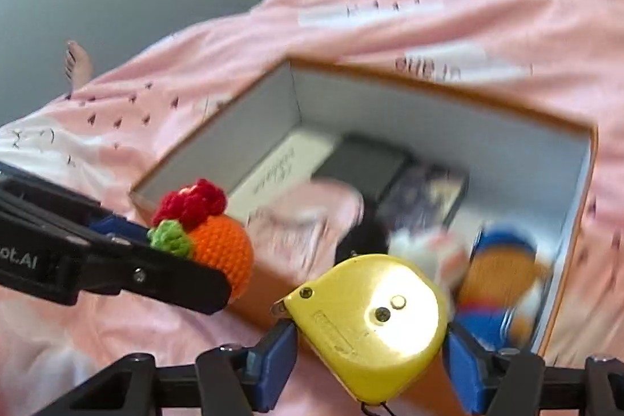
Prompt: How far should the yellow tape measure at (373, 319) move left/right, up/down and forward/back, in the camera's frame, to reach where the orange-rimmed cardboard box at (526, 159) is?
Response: 5 in right, 3 in up and 8 in forward

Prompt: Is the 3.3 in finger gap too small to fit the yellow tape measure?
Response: no

